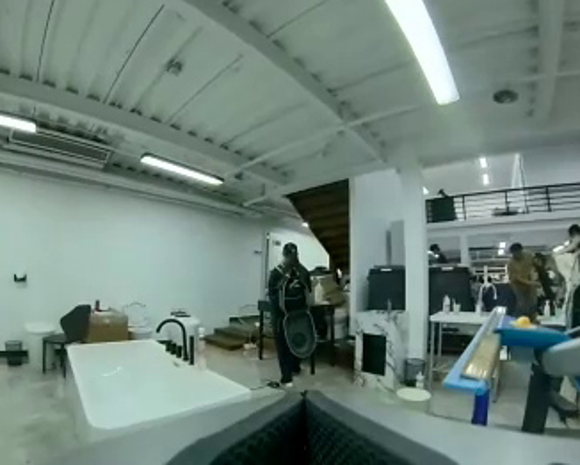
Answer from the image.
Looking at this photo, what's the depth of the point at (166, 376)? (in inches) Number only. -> 52.4
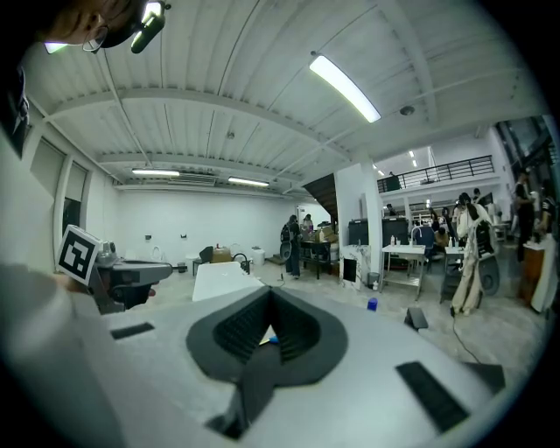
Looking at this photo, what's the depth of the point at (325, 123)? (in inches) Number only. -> 70.5
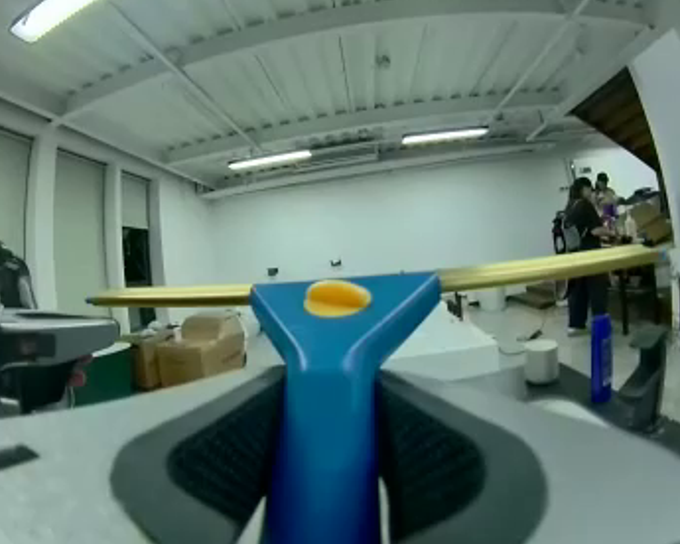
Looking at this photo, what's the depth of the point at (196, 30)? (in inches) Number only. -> 62.4
